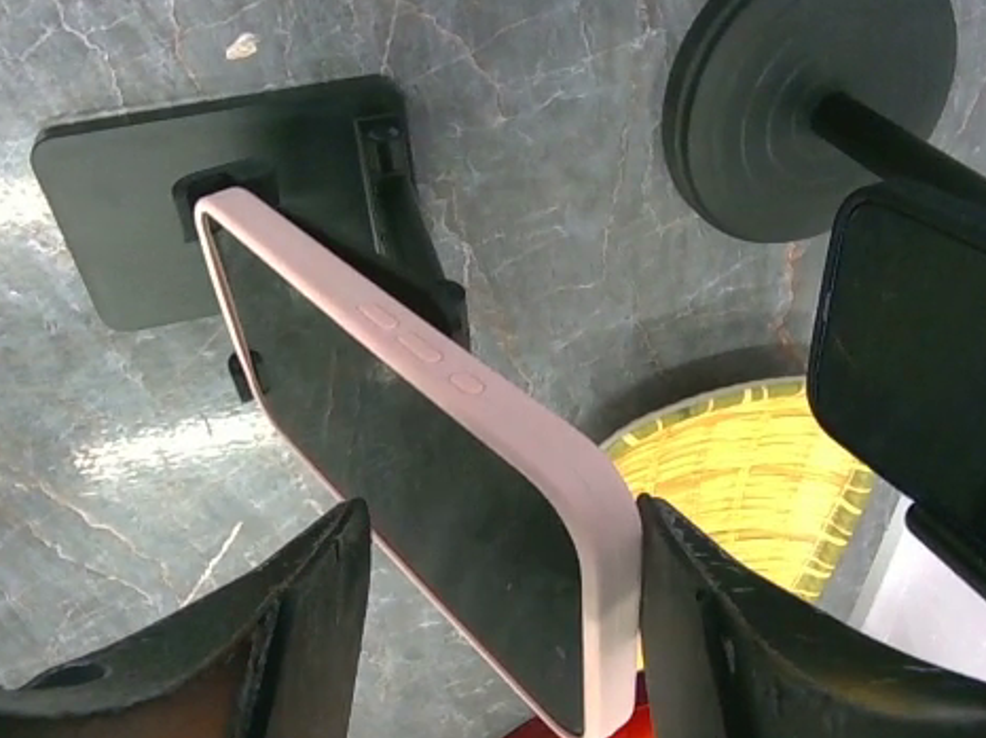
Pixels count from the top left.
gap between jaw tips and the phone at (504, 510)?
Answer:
1.4 centimeters
